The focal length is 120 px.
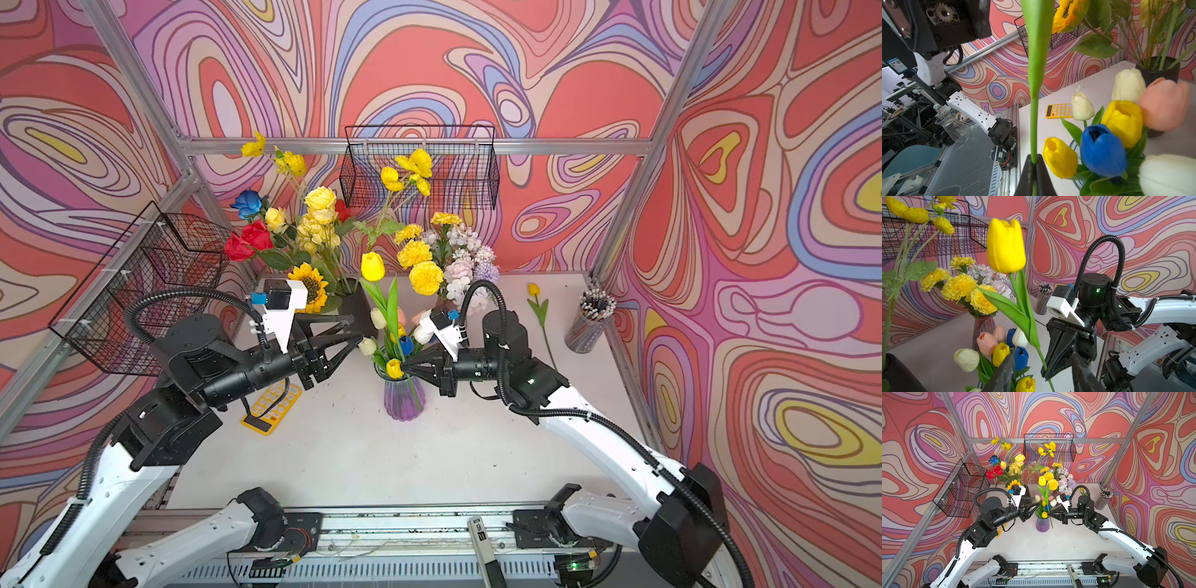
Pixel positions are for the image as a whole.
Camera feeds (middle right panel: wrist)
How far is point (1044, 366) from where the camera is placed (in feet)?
0.659

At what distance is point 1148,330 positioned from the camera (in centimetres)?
64.7

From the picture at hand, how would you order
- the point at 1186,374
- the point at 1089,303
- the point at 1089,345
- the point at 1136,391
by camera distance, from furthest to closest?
the point at 1186,374 → the point at 1136,391 → the point at 1089,303 → the point at 1089,345

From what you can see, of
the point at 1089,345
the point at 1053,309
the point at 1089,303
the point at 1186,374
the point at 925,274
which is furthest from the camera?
the point at 1186,374

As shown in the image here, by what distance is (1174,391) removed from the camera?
0.559 metres

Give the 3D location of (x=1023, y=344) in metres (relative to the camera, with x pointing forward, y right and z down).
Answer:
(0.259, -0.031, 0.099)

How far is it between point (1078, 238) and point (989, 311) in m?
0.615

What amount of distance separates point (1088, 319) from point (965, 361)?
0.240 metres

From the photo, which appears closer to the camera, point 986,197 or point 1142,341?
point 1142,341

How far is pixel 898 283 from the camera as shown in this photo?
0.259 meters

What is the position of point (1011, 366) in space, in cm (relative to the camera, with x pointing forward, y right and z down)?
(9.3, -2.0, 5.0)

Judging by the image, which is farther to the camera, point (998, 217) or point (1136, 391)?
point (998, 217)

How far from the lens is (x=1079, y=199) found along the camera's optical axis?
0.618 m

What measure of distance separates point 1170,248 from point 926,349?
1.074m

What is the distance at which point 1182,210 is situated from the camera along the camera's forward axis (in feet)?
1.449

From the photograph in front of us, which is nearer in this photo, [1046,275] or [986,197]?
[986,197]

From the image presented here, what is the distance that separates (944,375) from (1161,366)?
1.026 m

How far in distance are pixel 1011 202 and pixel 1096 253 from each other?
21.11 inches

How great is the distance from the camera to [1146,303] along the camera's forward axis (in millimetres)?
308

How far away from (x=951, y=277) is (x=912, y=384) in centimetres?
26.9

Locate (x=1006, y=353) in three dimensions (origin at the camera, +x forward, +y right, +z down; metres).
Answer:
(0.229, -0.059, 0.103)

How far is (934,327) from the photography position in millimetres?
603

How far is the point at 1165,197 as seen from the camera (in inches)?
17.82
